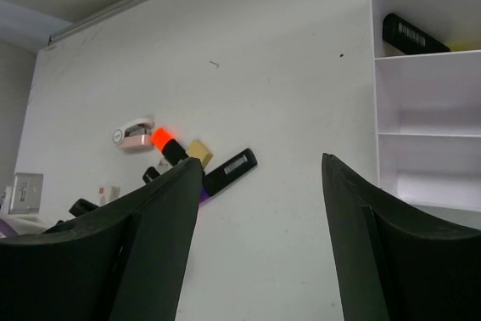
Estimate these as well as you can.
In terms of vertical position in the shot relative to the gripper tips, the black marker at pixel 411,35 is further up.
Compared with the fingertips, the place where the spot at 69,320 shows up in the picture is lower.
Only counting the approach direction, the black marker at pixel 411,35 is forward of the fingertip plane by 13.4 centimetres.
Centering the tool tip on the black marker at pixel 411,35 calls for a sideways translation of 11.3 centimetres right.
